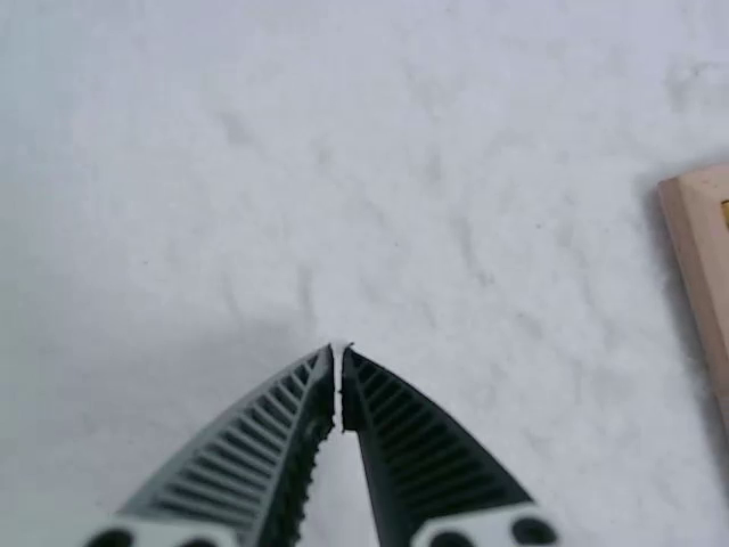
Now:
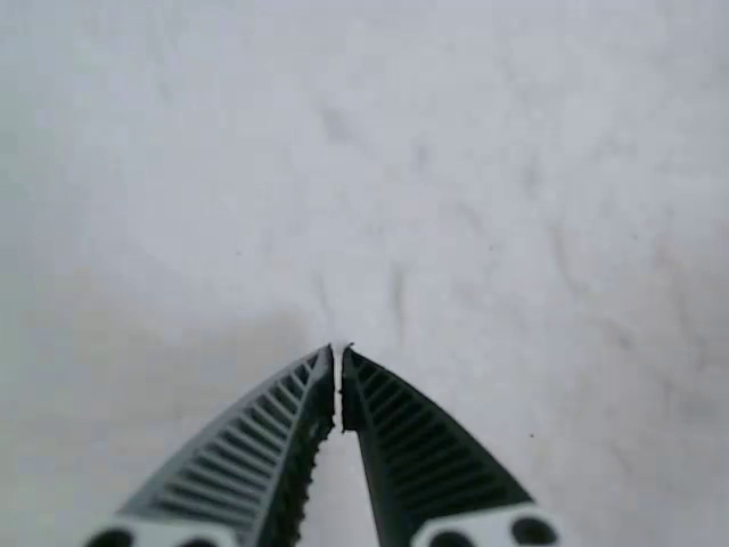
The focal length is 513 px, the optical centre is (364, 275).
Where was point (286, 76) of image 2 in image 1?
[186, 85]
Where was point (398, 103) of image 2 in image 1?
[300, 106]
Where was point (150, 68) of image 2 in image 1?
[49, 84]
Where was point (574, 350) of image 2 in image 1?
[488, 342]
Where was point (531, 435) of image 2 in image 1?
hidden
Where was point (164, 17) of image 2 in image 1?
[61, 32]
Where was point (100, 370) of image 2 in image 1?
[13, 389]
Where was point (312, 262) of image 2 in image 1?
[222, 269]
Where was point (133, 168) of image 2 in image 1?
[36, 183]
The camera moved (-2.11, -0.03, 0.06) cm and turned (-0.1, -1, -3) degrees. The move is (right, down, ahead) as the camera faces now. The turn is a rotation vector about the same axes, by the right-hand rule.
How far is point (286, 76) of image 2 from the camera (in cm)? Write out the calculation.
Same point in image 1: (186, 85)
Lens distortion: small
Corrected for the turn = (186, 85) rotated by (0.1, 1, 3) degrees = (206, 76)
Parallax in x = 206 - 286 = -80 px
Pixels from centre = 206 - 364 = -158 px
Depth = (focal length * move right - pixels from centre * move ahead) / parallax = (513 * (-2.11) - (-158) * 0.06) / (-80) = (-1082.43 - (-9.48)) / (-80) = -1072.95 / (-80) = 13.4 cm
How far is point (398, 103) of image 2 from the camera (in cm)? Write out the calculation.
Same point in image 1: (300, 106)
Lens distortion: small
Corrected for the turn = (300, 106) rotated by (0.1, 1, 3) degrees = (318, 102)
Parallax in x = 318 - 398 = -80 px
Pixels from centre = 318 - 364 = -46 px
Depth = (focal length * move right - pixels from centre * move ahead) / parallax = (513 * (-2.11) - (-46) * 0.06) / (-80) = (-1082.43 - (-2.76)) / (-80) = -1079.67 / (-80) = 13.5 cm
